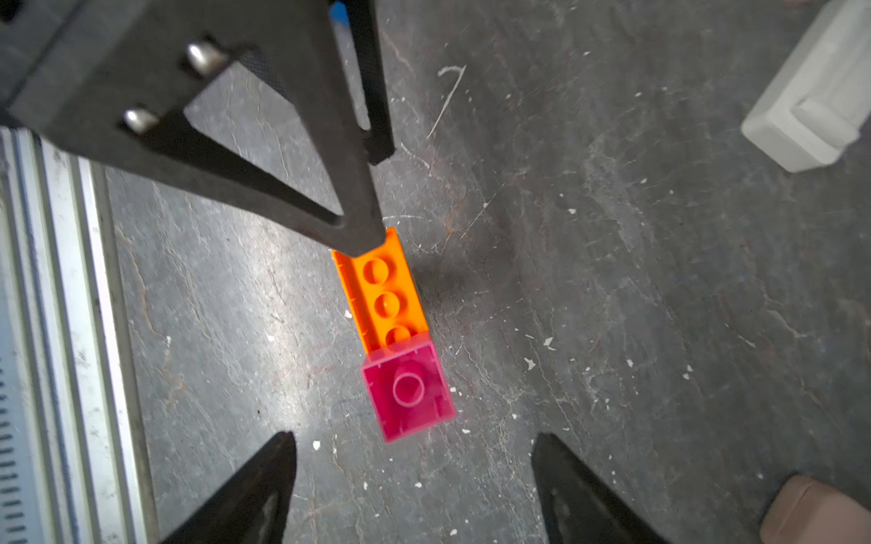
Query: depth from camera for the square pink brick at (x=408, y=393)
I need it in inches. Just the number.
Result: 5.1
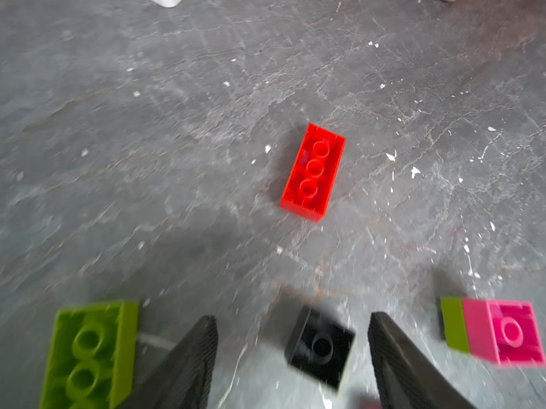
Query: depth from camera for the black brick at (x=320, y=347)
I need it in inches. Just the number.
Result: 5.5
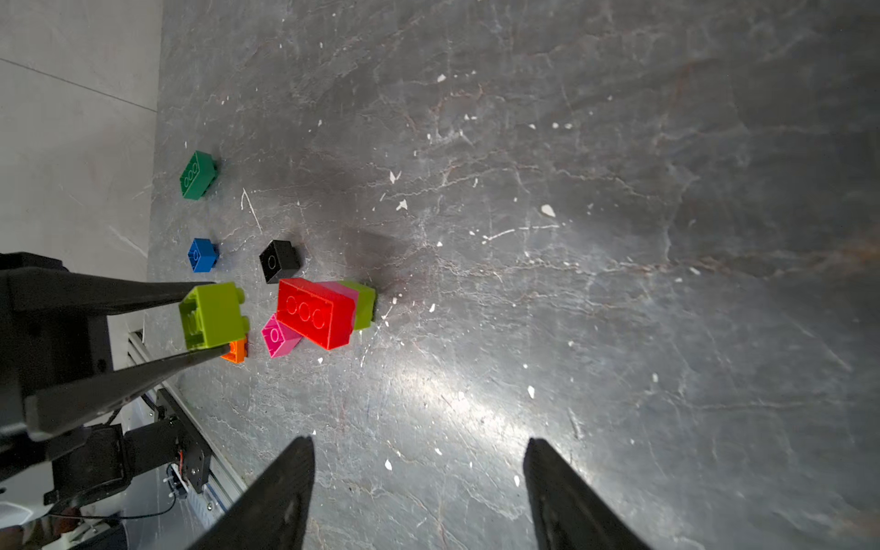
Query: depth from camera for the stacked bricks at (x=315, y=313)
I need it in inches. Just the number.
Result: 8.6
